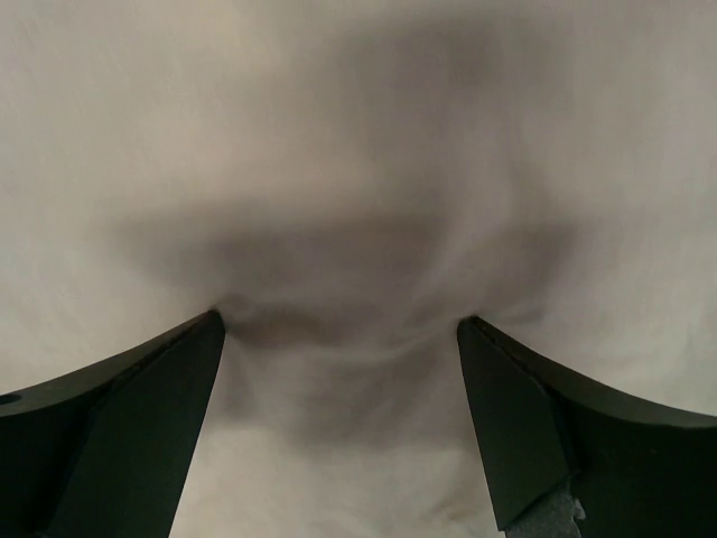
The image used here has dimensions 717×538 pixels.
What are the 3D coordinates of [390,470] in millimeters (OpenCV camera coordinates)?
(13, 80, 180)

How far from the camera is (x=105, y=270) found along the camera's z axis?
0.140 metres

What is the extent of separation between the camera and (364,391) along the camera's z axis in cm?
16.2

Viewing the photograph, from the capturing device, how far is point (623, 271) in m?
0.142

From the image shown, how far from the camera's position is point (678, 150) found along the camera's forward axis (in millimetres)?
126

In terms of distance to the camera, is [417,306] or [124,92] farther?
[417,306]

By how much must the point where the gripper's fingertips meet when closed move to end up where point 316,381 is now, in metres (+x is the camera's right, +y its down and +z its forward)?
(-0.009, 0.022, 0.010)

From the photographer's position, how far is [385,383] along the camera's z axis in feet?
0.527

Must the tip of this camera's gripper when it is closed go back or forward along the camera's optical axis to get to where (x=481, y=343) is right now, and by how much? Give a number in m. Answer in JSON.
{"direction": "back", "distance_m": 0.023}

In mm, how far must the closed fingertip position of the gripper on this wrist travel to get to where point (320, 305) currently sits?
10

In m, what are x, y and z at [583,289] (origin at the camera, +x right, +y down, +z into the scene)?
(0.074, 0.005, 0.145)

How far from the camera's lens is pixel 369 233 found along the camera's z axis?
0.445 ft

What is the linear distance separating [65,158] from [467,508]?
7.93 inches

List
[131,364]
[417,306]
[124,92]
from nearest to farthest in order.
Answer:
[131,364], [124,92], [417,306]

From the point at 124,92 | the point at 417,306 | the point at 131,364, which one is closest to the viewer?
the point at 131,364

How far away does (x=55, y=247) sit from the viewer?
5.36 inches

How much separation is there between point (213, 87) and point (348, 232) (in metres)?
0.055

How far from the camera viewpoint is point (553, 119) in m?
0.122

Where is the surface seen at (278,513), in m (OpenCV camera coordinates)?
(-0.035, 0.105, 0.191)

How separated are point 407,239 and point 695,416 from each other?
0.277 ft

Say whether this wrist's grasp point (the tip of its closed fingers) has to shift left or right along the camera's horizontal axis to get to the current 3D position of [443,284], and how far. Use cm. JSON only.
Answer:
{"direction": "right", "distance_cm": 3.4}

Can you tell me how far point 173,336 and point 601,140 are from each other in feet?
0.431

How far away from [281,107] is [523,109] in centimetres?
6.7

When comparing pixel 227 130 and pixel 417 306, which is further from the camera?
pixel 417 306

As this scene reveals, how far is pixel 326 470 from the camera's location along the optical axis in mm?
180

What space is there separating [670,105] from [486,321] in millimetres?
79
